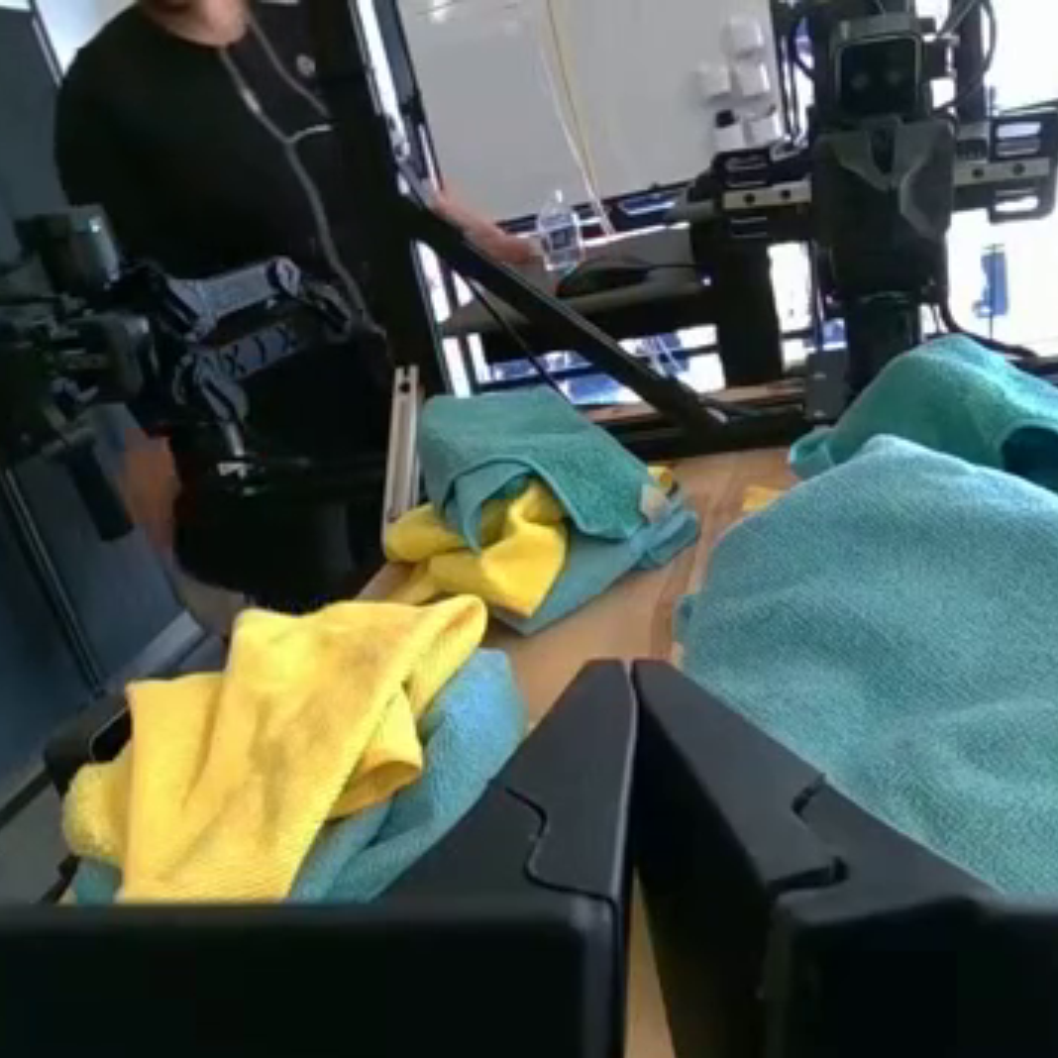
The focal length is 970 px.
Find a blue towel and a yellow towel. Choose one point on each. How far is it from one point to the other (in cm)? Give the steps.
Blue towel: pixel (988, 652), depth ≈ 28.1 cm
Yellow towel: pixel (274, 744), depth ≈ 34.4 cm
Gap across the image ≈ 23.0 cm
Depth gap = 34.4 - 28.1 = 6.3 cm
Straight-line distance = √(gap across the image² + depth gap²) = √(23.0² + 6.3²) = 23.8 cm
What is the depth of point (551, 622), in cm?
55.0
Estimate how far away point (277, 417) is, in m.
0.962
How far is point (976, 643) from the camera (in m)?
0.285
